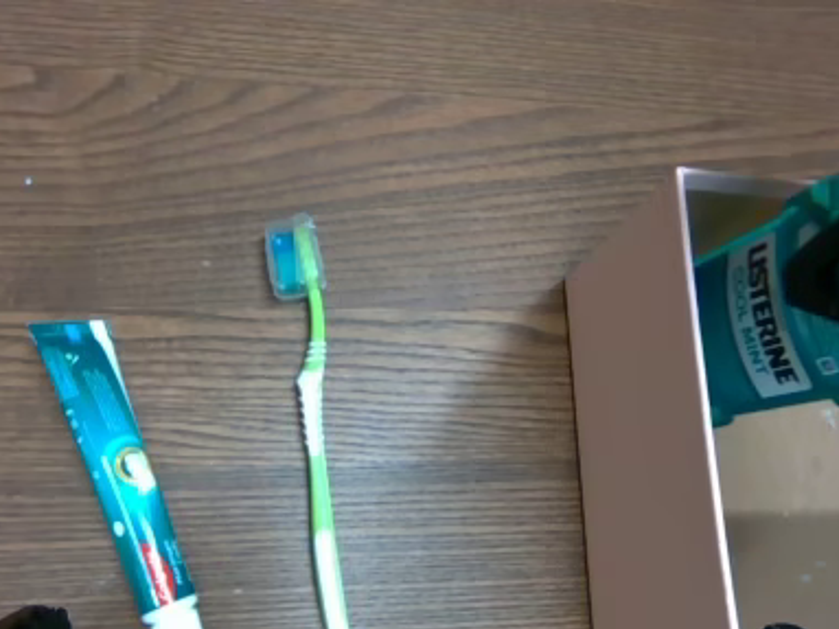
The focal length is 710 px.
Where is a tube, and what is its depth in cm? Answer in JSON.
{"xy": [71, 340], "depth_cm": 28.7}
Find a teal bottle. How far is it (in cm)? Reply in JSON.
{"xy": [787, 358], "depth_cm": 24.1}
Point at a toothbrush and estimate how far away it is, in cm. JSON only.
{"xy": [290, 237], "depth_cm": 31.5}
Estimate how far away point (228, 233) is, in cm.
32.6
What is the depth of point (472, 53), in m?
0.379
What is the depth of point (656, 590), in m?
0.260
